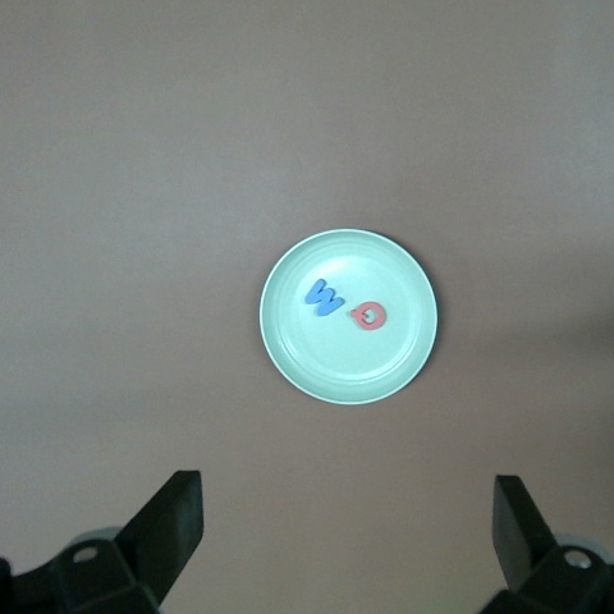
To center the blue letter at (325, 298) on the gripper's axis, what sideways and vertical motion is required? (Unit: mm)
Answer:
Shift 53 mm left and 42 mm up.
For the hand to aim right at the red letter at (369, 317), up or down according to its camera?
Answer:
The gripper should go up.
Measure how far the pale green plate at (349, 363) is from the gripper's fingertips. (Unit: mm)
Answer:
421 mm from the fingertips.
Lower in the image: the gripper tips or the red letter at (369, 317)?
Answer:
The gripper tips are lower in the image.
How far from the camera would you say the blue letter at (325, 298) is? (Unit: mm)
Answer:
I'd estimate 572 mm.
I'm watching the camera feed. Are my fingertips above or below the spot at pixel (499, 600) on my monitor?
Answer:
In the shot, the fingertips are above the spot at pixel (499, 600).
